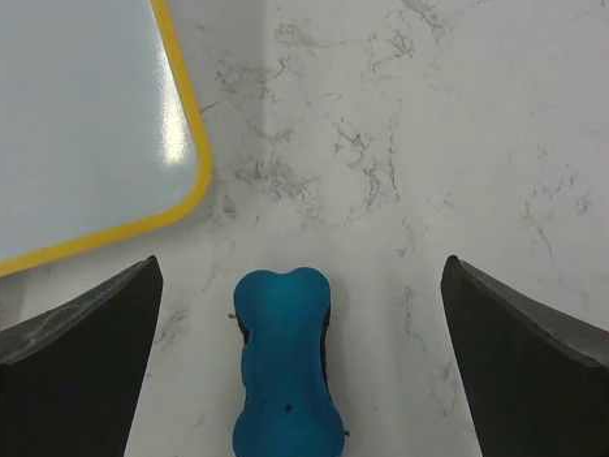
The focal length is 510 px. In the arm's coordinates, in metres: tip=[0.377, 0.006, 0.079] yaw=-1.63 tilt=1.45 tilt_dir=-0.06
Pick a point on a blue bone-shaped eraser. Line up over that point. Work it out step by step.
Blue bone-shaped eraser: pixel (283, 369)
Going straight down, the gripper lands at: (301, 333)
Error right in the picture: about -0.006 m
Error up in the picture: about -0.013 m
Picture right, in the arm's axes = (cos(yaw), sin(yaw)) = (cos(-1.63), sin(-1.63)) = (-0.059, -0.998)
Picture up, in the arm's axes = (-sin(yaw), cos(yaw)) = (0.998, -0.059)
Move = error right * picture right + error up * picture up = -0.006 * (-0.059, -0.998) + (-0.013) * (0.998, -0.059) = (-0.013, 0.007) m
Goal = tip + move = (0.377, 0.006) + (-0.013, 0.007) = (0.364, 0.013) m
Distance to move = sqrt((-0.013)^2 + 0.007^2) = 0.015 m
Lined up before the move (within 0.02 m)? 0.015 < 0.02, so yes
